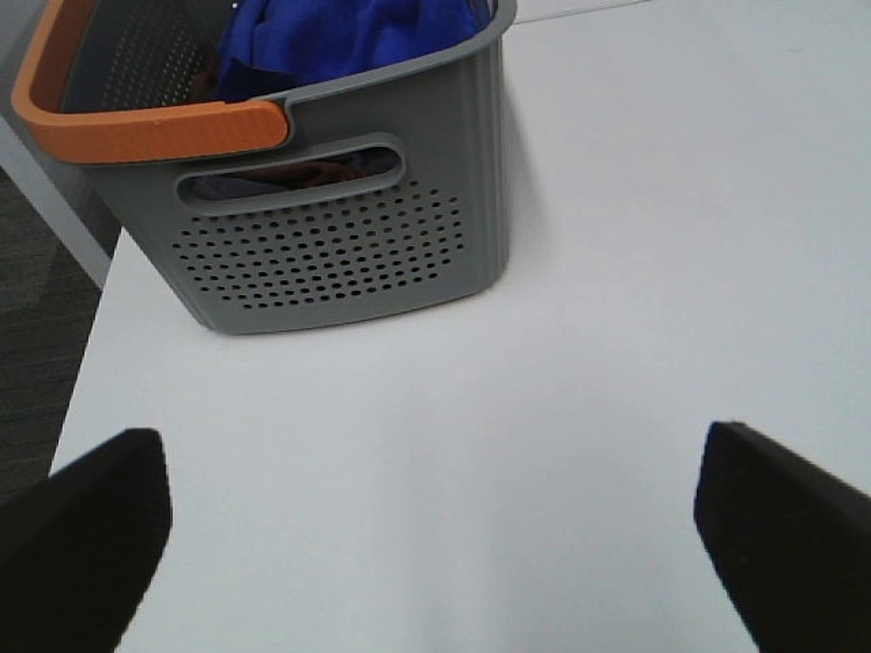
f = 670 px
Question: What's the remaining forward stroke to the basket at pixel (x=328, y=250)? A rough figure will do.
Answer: 11 inches.

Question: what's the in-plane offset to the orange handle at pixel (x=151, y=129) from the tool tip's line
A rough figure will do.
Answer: Left: 5 inches, then up: 1 inch.

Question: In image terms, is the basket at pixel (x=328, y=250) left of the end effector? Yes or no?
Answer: Yes.

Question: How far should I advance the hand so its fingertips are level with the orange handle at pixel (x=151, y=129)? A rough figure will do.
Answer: 9 inches.

